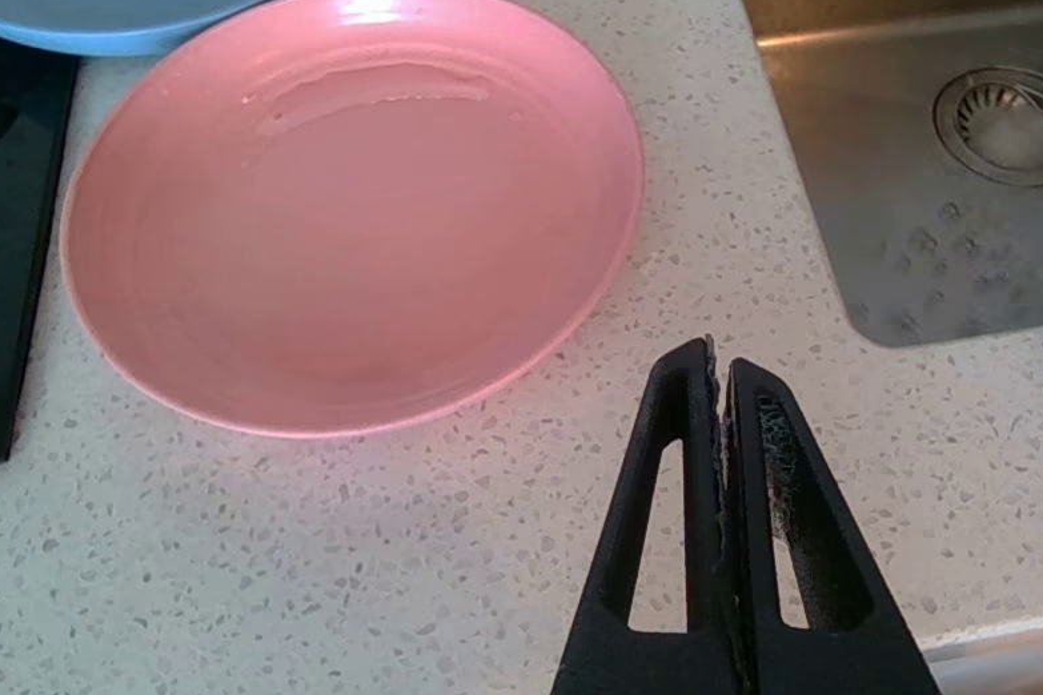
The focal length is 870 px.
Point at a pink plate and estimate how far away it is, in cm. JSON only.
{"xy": [349, 215], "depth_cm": 33.8}
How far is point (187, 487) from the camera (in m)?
0.28
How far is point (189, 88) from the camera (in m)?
0.35
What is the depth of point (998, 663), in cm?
27.8
